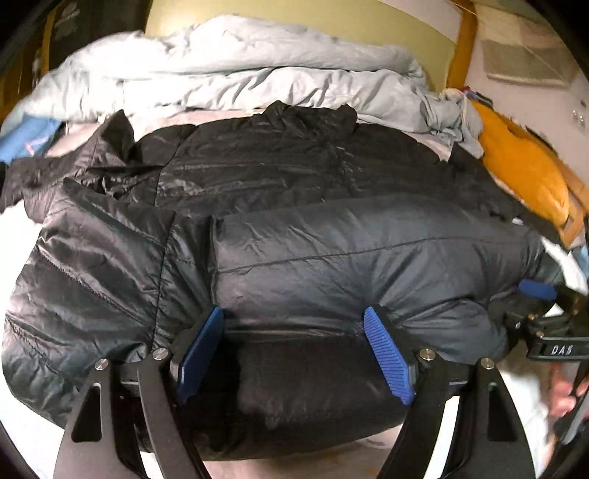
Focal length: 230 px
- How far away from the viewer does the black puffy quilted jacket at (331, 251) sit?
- 12.3cm
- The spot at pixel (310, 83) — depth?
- 44.0cm
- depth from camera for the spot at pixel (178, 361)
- 6.1cm
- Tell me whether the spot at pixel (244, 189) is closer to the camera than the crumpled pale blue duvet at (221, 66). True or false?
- true
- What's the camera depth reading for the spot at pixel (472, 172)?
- 29.8cm
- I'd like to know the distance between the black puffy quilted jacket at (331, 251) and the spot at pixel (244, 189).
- 10.5cm
